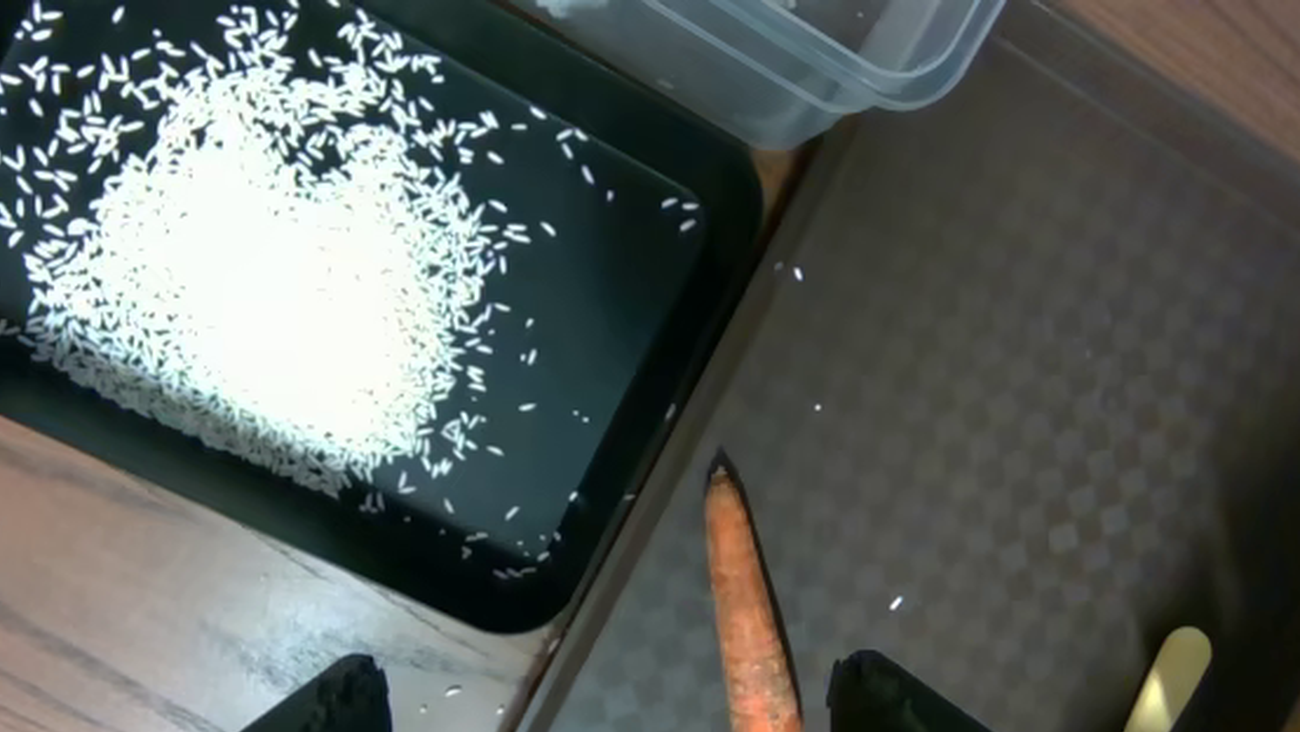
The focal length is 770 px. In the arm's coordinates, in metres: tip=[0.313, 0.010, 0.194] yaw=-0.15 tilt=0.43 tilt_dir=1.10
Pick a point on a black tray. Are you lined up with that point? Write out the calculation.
Black tray: at (637, 294)
Where the gripper would land: (526, 482)
Gap right in the image ≈ 0.043 m
Gap up in the image ≈ 0.073 m
Image right, in the arm's axes = (cos(yaw), sin(yaw)) = (cos(-0.15), sin(-0.15)) = (0.989, -0.149)
Image up, in the arm's axes = (-sin(yaw), cos(yaw)) = (0.149, 0.989)
Move = gap right · image right + gap up · image up = 0.043 · (0.989, -0.149) + 0.073 · (0.149, 0.989) = (0.053, 0.066) m
New position = tip + move = (0.313, 0.010) + (0.053, 0.066) = (0.366, 0.076) m
Length of the move = √(0.053² + 0.066²) = 0.085 m
Lined up (within 0.02 m)? 0.085 ≥ 0.02, so no
